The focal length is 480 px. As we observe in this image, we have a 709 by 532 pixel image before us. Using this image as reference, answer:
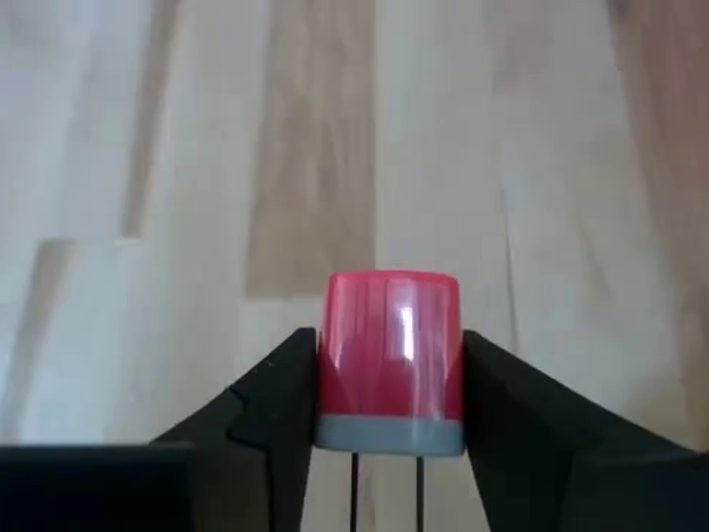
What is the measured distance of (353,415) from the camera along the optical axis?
0.283 ft

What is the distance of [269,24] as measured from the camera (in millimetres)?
206

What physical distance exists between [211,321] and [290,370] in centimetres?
8.9

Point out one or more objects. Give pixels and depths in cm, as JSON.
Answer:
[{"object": "red plug", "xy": [393, 359], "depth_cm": 8.9}, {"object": "bench", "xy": [89, 192], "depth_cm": 19.0}]

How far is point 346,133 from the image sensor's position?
18.1 centimetres

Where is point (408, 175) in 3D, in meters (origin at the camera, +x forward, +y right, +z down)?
(0.171, 0.019, -0.032)

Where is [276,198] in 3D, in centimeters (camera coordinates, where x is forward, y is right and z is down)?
(17.6, -2.9, -2.5)

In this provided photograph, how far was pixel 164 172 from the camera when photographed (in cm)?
18.8

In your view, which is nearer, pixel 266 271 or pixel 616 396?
pixel 616 396

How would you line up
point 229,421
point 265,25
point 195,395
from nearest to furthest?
point 229,421 → point 195,395 → point 265,25

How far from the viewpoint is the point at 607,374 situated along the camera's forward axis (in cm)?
14.0

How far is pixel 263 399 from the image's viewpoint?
0.071 m

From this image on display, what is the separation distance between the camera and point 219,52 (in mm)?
205

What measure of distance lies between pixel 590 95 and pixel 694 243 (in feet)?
0.201

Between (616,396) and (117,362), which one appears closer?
(616,396)

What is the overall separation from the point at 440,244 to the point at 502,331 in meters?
0.034

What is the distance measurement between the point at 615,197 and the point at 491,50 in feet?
0.238

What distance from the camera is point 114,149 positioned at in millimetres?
196
